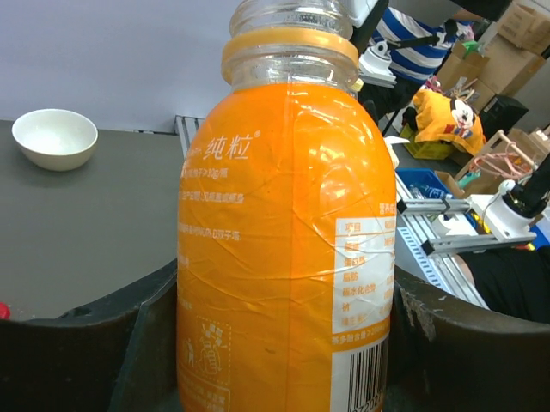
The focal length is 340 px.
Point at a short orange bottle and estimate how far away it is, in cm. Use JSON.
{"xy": [287, 218], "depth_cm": 7.1}
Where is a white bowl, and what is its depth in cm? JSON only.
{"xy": [56, 139], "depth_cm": 57.4}
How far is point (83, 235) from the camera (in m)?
0.508
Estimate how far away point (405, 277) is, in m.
0.100
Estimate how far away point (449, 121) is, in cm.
248.2
